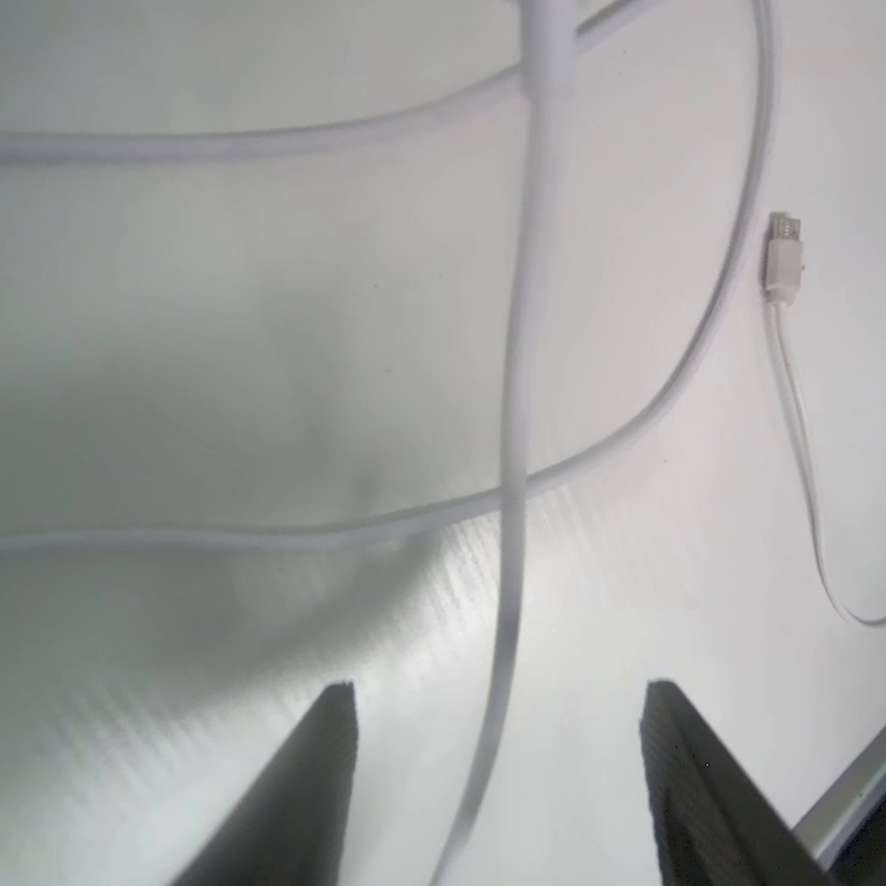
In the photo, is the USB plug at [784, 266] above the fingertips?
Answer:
Yes.
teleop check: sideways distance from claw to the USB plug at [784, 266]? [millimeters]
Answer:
I'd say 90mm right.
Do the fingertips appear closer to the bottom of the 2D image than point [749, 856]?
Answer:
No.
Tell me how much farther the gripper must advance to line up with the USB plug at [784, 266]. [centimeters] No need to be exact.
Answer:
I'd say 11cm.
